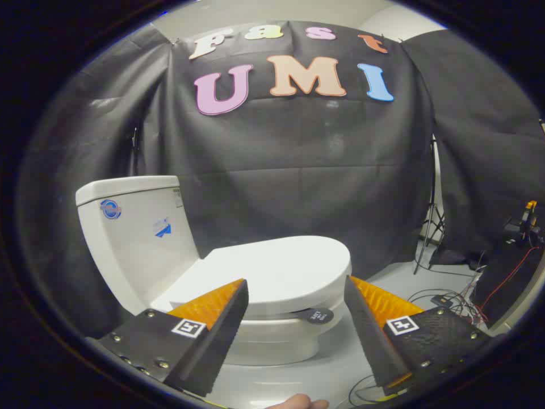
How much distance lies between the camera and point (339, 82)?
2.193ft

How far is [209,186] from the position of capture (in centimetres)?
80.9

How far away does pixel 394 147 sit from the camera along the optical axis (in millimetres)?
700

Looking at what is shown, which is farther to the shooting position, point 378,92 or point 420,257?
point 420,257

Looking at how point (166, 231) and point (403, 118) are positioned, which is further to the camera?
point (403, 118)

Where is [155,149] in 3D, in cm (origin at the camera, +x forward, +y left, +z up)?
(74.9, 58.8, 31.3)

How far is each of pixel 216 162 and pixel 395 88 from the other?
1.026 meters

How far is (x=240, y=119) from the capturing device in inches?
29.43

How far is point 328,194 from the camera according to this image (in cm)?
76.6

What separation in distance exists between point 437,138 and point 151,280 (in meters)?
1.470

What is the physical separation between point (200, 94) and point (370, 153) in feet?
2.945

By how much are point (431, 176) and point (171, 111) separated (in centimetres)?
147.1

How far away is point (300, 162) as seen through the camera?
761 mm

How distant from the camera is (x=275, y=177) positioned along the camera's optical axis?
2.542ft

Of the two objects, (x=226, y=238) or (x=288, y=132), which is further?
(x=226, y=238)

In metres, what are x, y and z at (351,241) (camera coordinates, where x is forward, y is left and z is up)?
(0.804, -0.370, -0.201)

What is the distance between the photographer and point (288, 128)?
741 mm
